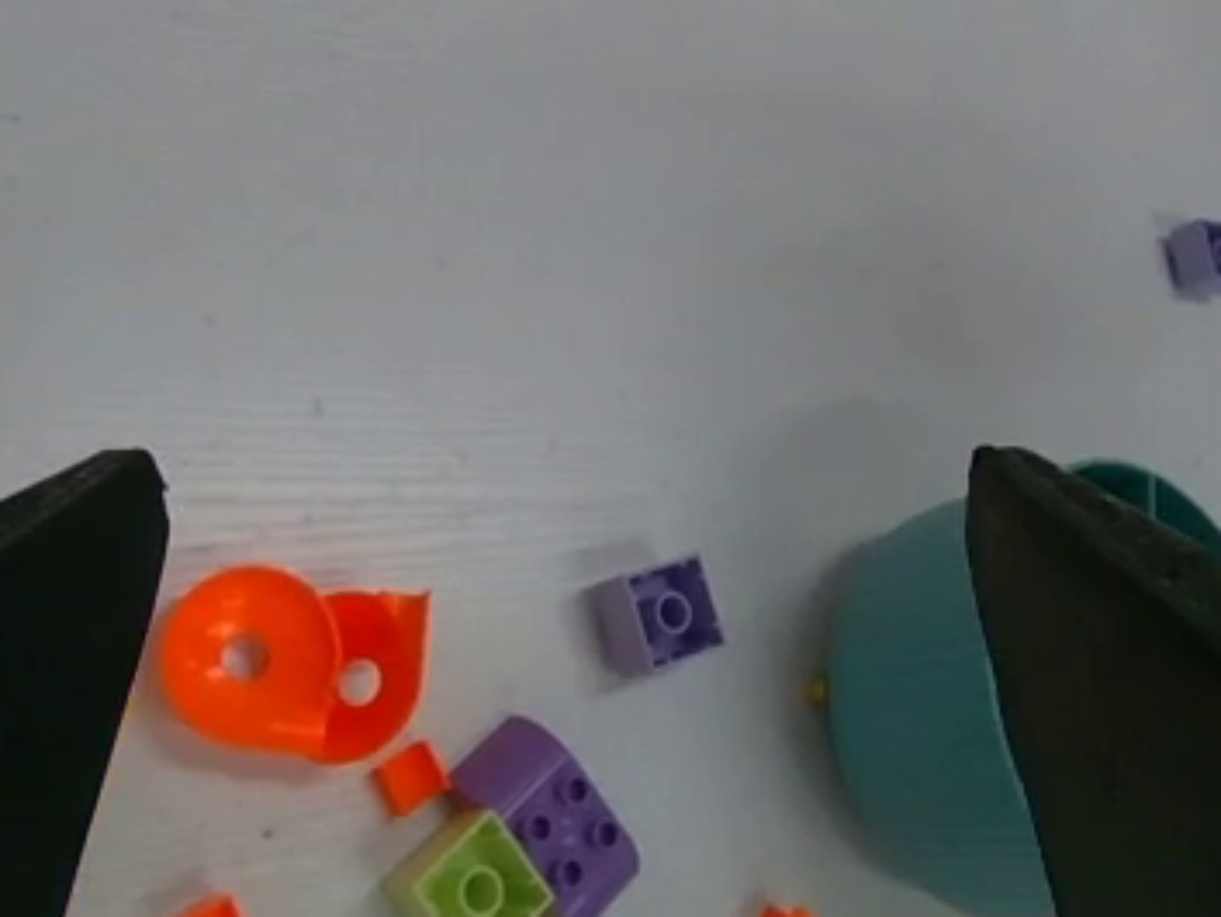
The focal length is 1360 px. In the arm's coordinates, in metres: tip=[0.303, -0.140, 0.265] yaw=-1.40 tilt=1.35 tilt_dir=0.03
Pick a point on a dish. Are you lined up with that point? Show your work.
Dish: at (928, 693)
Spot straight below the gripper: (84, 741)
Gap right in the picture ≈ 0.228 m
Gap up in the picture ≈ 0.020 m
Picture right, in the arm's axes = (cos(yaw), sin(yaw)) = (cos(-1.40), sin(-1.40)) = (0.170, -0.985)
Picture up, in the arm's axes = (-sin(yaw), cos(yaw)) = (0.985, 0.170)
Move = gap right × picture right + gap up × picture up = 0.228 × (0.170, -0.985) + 0.020 × (0.985, 0.170) = (0.058, -0.221) m
Goal = tip + move = (0.303, -0.140) + (0.058, -0.221) = (0.361, -0.361) m
Distance to move = √(0.058² + (-0.221)²) = 0.228 m
Lined up (within 0.02 m)? 0.228 ≥ 0.02, so no
